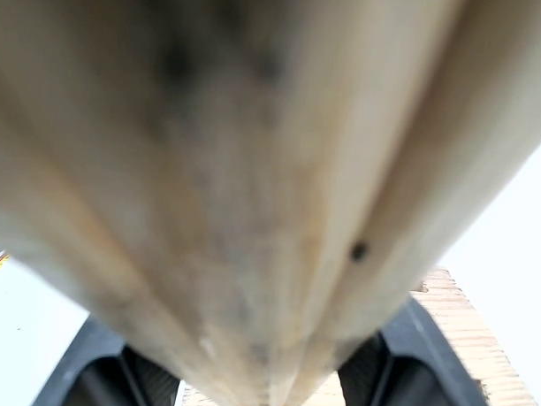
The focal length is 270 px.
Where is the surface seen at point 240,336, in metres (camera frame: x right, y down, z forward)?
(-0.007, 0.031, 0.060)

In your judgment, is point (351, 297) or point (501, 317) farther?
point (501, 317)

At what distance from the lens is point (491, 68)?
0.043m

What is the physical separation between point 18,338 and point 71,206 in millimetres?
234

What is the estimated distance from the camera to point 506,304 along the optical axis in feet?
0.795

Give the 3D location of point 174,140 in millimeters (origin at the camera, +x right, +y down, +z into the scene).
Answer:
(-16, -10, 45)

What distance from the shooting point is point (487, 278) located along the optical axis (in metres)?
0.265

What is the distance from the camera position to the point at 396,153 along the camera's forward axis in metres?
0.047

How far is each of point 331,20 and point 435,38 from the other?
0.016 m

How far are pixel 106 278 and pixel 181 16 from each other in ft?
0.164

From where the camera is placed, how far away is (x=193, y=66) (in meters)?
0.040

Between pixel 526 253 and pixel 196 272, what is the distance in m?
0.381

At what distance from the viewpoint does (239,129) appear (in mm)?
45

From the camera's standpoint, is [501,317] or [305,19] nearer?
[305,19]

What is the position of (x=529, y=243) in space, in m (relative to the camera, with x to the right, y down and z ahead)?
(0.292, 0.046, 0.307)

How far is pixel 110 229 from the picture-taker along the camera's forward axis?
5.3cm

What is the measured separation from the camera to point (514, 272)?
0.272 m

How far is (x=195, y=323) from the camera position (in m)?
0.058

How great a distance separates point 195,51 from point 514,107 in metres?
0.051

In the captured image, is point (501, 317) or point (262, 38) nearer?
point (262, 38)
